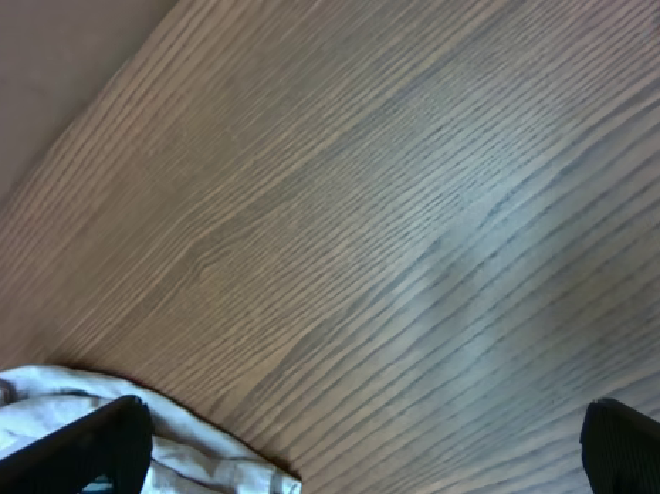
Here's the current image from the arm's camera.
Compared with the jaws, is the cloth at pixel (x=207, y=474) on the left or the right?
left
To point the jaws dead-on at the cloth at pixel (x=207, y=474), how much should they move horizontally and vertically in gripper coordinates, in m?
left by 0.115, down by 0.210
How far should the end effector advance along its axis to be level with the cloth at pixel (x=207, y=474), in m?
0.161
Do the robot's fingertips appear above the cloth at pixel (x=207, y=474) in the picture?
yes
